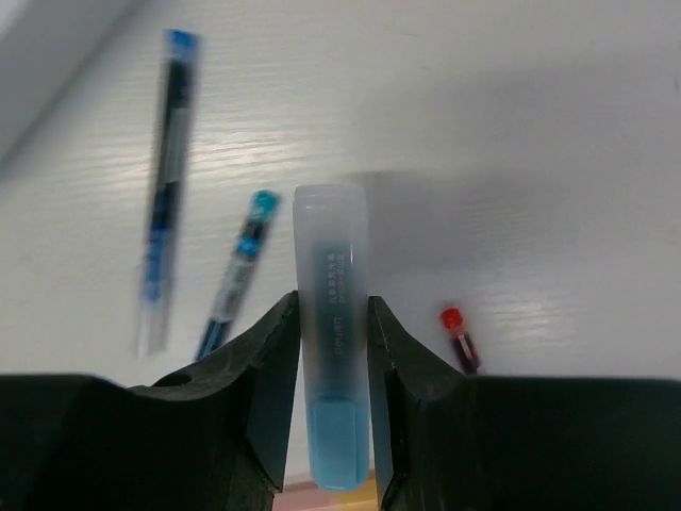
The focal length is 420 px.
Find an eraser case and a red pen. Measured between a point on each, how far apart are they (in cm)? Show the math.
Eraser case: pixel (332, 319), depth ≈ 14.7 cm
Red pen: pixel (461, 335), depth ≈ 18.8 cm
Difference in the image plane ≈ 5.8 cm
Depth difference = 18.8 - 14.7 = 4.1 cm
Distance = √(difference in the image plane² + depth difference²) = √(5.8² + 4.1²) = 7.1 cm
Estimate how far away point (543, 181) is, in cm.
17.7
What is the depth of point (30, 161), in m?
0.177
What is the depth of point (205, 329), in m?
0.193
